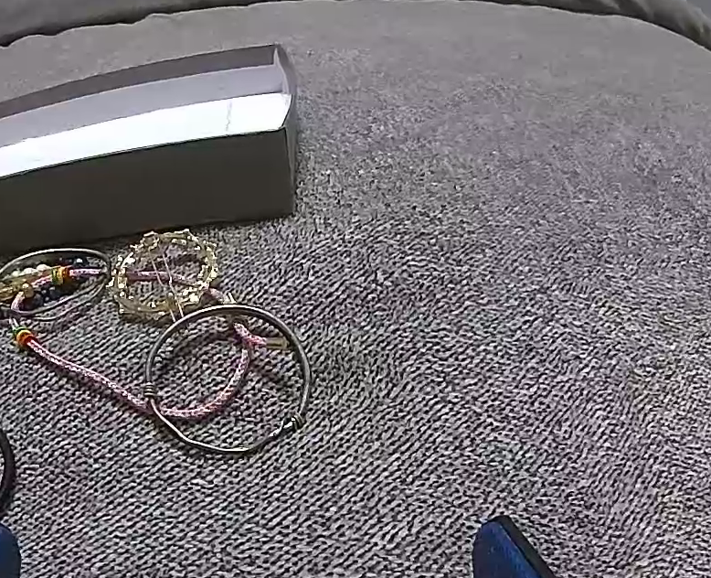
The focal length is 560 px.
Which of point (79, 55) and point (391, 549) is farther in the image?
point (79, 55)

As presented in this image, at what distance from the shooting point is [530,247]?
0.691ft

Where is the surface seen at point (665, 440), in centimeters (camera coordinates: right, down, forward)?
(10.2, 4.3, 15.7)

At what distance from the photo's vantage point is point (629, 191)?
25.1cm

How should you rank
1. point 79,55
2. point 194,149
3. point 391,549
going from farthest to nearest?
point 79,55 > point 194,149 > point 391,549

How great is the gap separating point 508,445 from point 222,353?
0.091 m

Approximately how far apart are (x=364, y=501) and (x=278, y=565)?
2.8 centimetres

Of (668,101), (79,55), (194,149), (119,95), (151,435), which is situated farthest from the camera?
(79,55)

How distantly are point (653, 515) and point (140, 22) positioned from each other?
2.802 feet

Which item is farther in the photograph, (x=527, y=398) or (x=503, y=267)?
(x=503, y=267)

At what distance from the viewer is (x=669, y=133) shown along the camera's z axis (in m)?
0.326

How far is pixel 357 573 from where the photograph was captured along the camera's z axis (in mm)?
126

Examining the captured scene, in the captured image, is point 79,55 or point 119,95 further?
point 79,55

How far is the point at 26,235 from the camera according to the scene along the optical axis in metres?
0.208

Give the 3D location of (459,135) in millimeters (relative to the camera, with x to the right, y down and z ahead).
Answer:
(59, -84, 299)

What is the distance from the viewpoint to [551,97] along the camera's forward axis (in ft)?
1.217

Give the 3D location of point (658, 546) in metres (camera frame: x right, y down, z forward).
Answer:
(0.090, 0.066, 0.131)

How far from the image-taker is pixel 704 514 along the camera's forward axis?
0.450 ft

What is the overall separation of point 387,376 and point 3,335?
5.25 inches

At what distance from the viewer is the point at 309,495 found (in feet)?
0.469

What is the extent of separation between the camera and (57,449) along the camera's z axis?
147 millimetres

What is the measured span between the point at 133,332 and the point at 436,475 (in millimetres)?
105

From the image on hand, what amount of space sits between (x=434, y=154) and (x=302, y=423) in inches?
6.58
